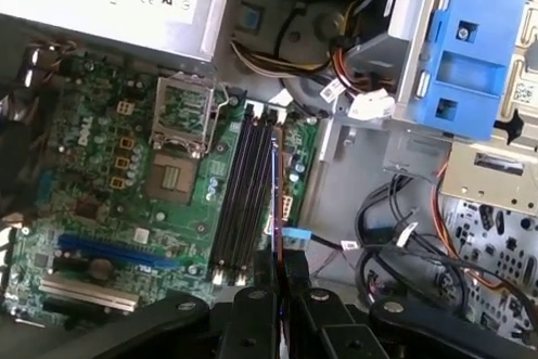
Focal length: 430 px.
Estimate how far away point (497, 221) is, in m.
0.341
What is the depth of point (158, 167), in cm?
38.2
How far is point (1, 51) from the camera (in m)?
0.283
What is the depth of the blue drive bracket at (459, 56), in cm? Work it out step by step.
Actual span ≈ 4.4 cm
Opposite edges: (426, 48), (507, 69)
Apparent span = √((507 − 426)² + (69 − 48)²) = 84 px
Depth = focal length × actual span / apparent span = 430 × 4.4 / 84 = 22.5 cm
